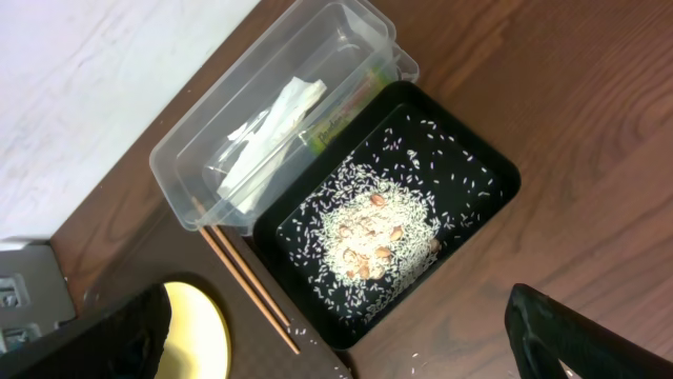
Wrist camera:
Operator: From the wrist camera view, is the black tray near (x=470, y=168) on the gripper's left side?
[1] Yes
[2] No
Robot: 2
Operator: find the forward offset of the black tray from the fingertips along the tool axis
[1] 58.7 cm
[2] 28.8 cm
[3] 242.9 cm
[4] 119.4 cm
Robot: 2
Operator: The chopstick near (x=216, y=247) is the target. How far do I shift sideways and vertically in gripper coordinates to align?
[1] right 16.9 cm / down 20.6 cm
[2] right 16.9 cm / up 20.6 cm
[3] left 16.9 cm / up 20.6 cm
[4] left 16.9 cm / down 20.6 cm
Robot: 4
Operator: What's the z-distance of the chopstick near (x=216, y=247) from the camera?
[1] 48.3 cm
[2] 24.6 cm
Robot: 1
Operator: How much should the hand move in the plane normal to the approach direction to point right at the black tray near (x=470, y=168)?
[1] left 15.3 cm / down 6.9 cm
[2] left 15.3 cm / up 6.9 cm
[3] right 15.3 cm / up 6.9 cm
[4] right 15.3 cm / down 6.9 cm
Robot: 4
